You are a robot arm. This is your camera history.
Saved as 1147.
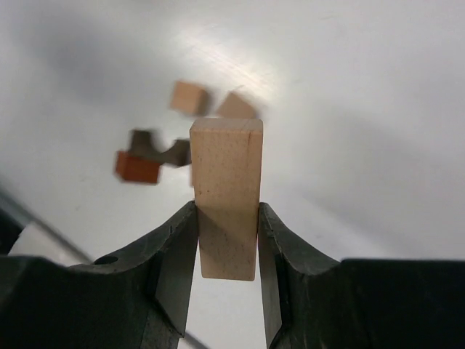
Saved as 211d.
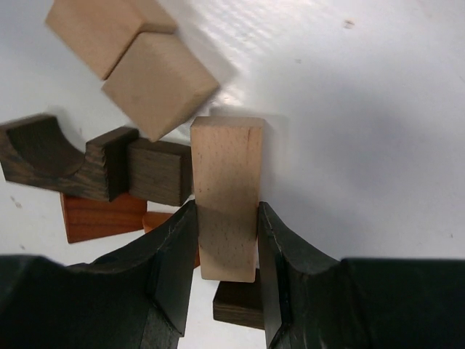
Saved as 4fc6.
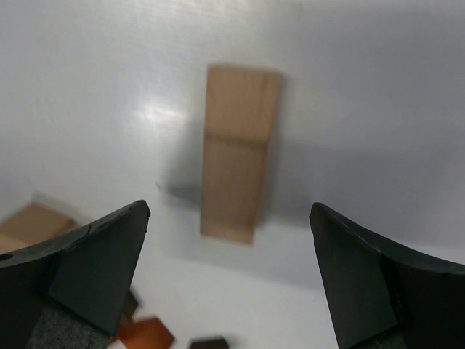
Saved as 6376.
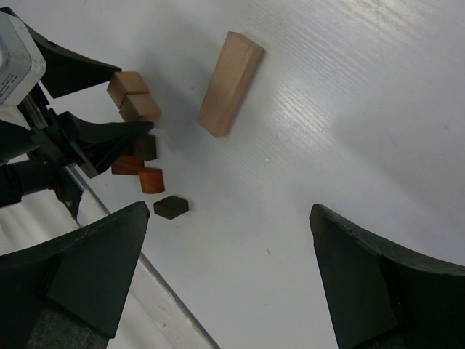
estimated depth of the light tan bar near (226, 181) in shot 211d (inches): 5.0
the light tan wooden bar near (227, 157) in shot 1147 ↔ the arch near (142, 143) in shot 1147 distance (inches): 8.2
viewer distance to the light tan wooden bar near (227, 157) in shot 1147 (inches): 4.8
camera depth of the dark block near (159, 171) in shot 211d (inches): 5.5
